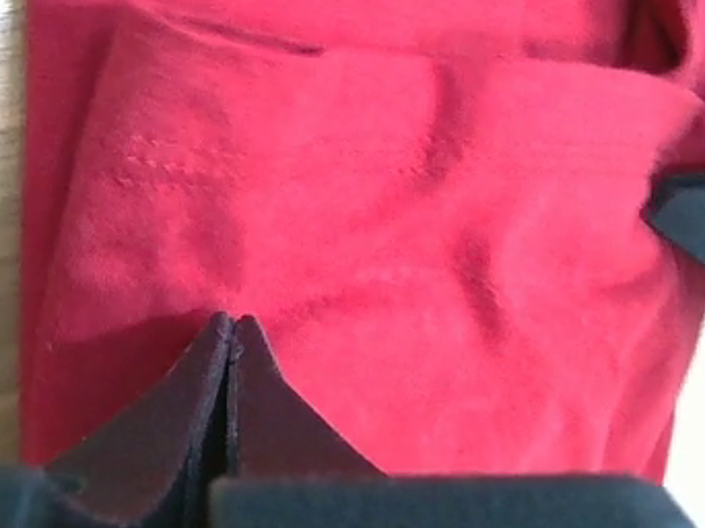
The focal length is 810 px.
[request] fingers to the red cloth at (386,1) how far
A) 15.1 cm B) 29.2 cm C) 4.0 cm D) 7.8 cm
[reply] D
